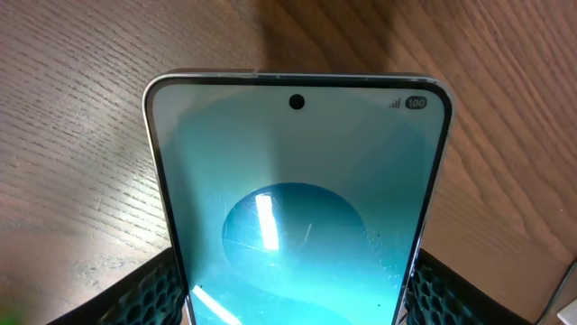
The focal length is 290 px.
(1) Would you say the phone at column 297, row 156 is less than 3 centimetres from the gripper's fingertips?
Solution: no
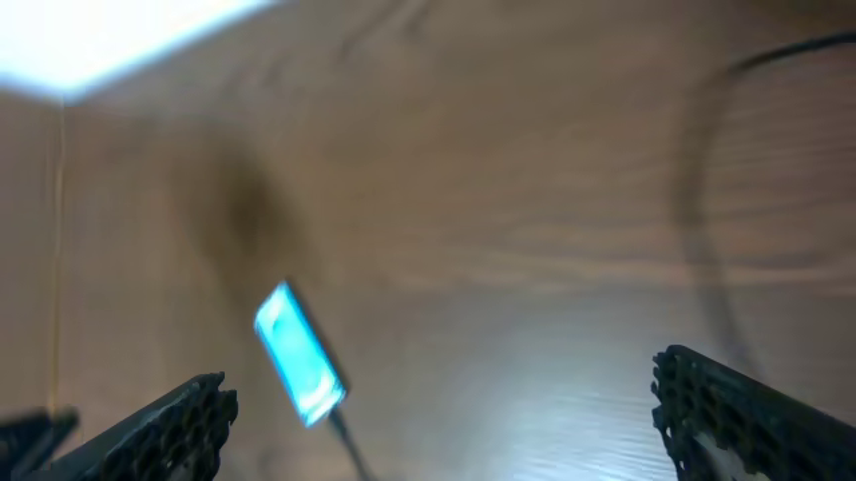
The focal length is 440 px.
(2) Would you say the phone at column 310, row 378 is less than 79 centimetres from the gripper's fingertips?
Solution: yes
